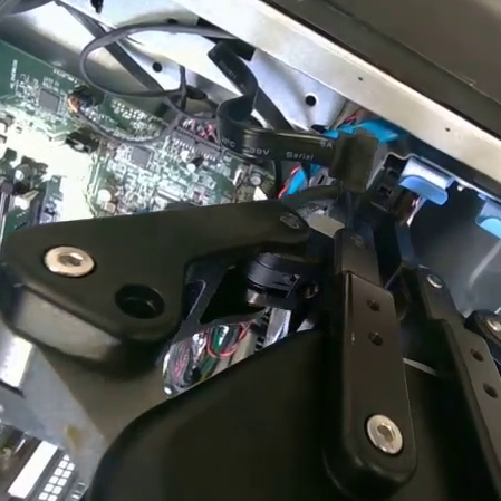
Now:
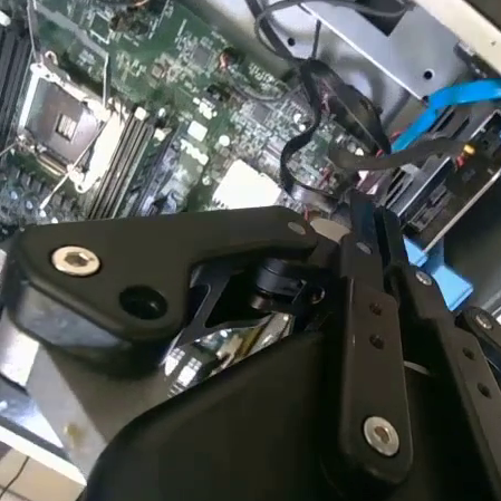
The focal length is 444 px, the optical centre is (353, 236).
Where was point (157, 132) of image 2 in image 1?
[17, 200]
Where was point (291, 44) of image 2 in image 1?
[158, 69]
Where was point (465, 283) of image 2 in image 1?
hidden
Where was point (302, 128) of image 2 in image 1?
[193, 167]
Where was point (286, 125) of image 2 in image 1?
[174, 165]
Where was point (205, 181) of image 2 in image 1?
hidden
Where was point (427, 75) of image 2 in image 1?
[310, 100]
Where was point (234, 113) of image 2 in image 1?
[109, 161]
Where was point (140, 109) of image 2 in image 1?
out of view
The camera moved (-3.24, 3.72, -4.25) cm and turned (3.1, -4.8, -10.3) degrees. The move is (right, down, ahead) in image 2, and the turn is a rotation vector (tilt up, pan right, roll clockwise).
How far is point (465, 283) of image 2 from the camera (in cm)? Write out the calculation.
Match in image 1: hidden, so can't triangulate
Depth ≈ 22.1 cm
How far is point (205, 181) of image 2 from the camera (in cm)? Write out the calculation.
Match in image 1: hidden, so can't triangulate
Depth ≈ 37.0 cm
